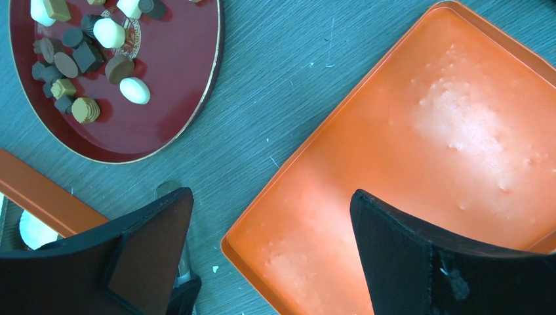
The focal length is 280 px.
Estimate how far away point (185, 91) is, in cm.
31.7
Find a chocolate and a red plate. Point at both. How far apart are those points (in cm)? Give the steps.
Chocolate: pixel (87, 57), depth ≈ 33.1 cm
Red plate: pixel (174, 44), depth ≈ 31.3 cm
Offset in the image plane ≈ 11.0 cm
Depth offset = 33.1 - 31.3 = 1.8 cm
Distance = √(offset in the image plane² + depth offset²) = √(11.0² + 1.8²) = 11.1 cm
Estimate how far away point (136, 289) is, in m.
0.090
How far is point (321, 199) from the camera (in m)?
0.290
